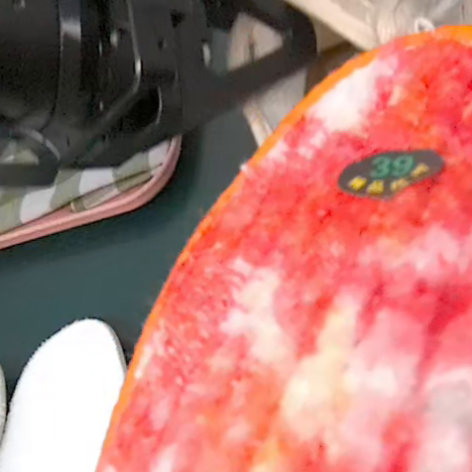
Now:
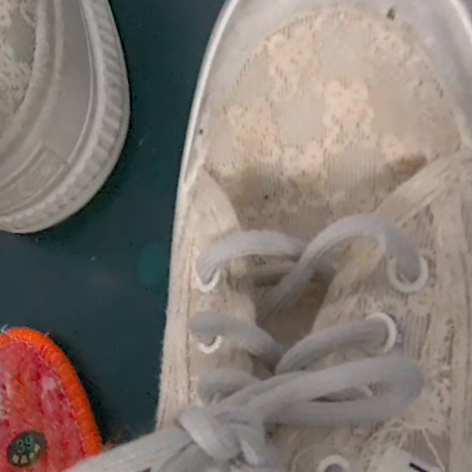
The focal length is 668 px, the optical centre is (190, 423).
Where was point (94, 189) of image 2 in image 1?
hidden
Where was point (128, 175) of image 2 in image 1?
hidden
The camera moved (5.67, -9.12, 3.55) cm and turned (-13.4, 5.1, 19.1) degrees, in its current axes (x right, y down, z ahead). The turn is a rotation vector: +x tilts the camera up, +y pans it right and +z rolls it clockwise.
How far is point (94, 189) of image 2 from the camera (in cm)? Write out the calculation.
Same point in image 1: hidden, so can't triangulate
Depth by eye: about 24.5 cm
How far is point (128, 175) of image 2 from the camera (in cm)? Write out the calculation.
Same point in image 1: hidden, so can't triangulate
Depth by eye: about 24.8 cm
